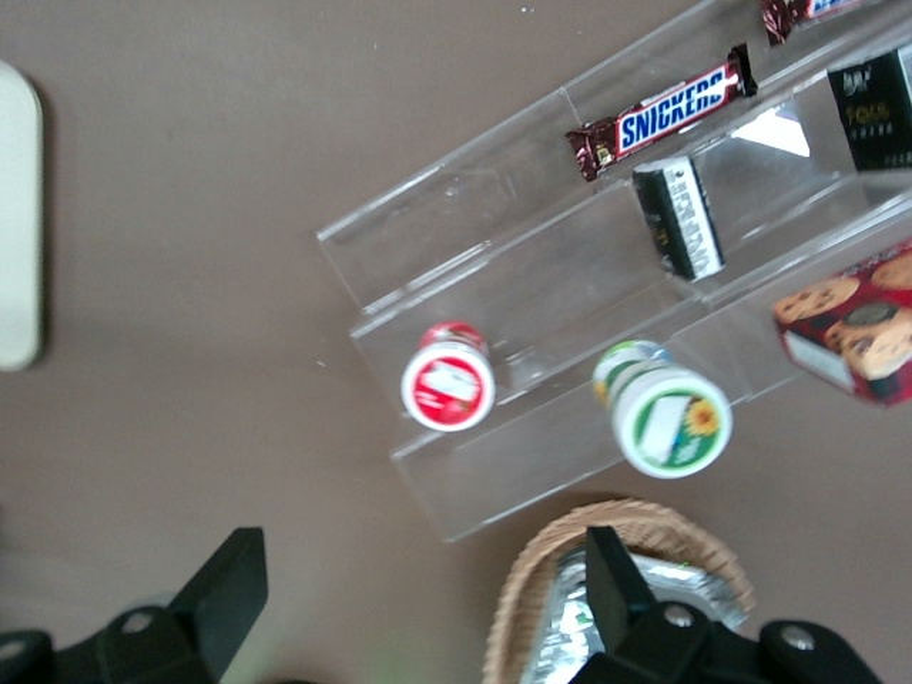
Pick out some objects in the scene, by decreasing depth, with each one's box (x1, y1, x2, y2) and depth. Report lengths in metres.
1. wicker basket: [483, 500, 754, 684], 0.516 m
2. silver foil package: [522, 549, 747, 684], 0.509 m
3. clear acrylic display stand: [318, 0, 912, 540], 0.480 m
4. white plastic object: [0, 61, 43, 370], 0.462 m
5. snickers chocolate bar: [566, 44, 757, 181], 0.422 m
6. red white round container: [400, 322, 496, 432], 0.337 m
7. snickers chocolate bar: [633, 157, 724, 281], 0.333 m
8. small black box: [828, 46, 912, 171], 0.330 m
9. red cookie box: [772, 239, 912, 405], 0.275 m
10. white plastic object: [593, 341, 732, 479], 0.274 m

